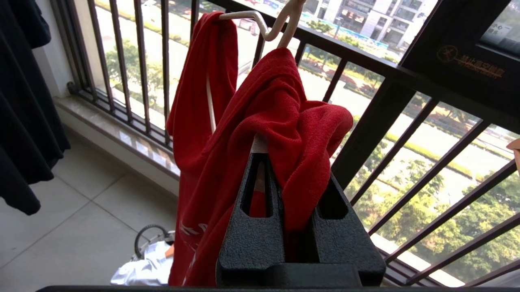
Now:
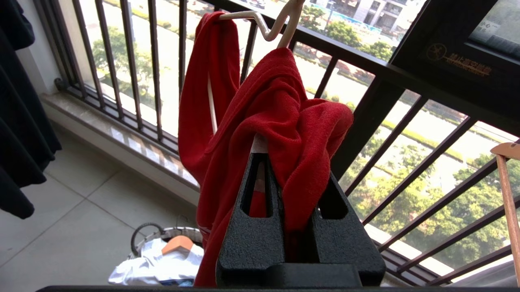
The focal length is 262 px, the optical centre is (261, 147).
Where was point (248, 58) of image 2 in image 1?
hidden
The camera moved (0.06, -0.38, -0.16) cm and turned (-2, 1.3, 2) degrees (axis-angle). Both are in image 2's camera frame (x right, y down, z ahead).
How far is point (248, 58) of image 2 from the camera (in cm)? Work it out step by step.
Same point in image 1: hidden, so can't triangulate
Depth ≈ 81.5 cm
